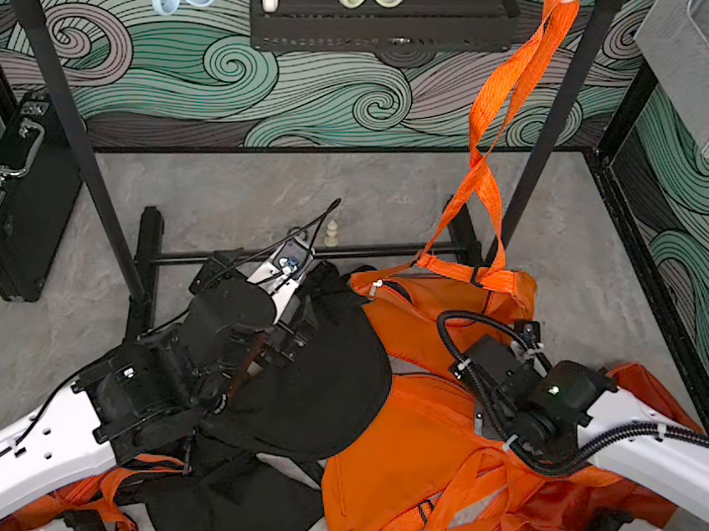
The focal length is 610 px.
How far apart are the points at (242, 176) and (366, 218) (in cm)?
26.3
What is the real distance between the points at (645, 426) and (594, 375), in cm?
6.6
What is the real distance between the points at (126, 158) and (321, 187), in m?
0.41
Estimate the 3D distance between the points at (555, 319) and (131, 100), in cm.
86.2
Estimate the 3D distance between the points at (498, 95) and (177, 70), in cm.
69.2
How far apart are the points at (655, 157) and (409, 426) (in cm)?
70.7
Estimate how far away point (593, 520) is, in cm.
68.6
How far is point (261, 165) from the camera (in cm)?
122.6
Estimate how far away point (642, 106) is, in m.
1.16
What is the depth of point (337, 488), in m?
0.81
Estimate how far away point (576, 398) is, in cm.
57.5
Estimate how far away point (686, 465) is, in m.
0.49
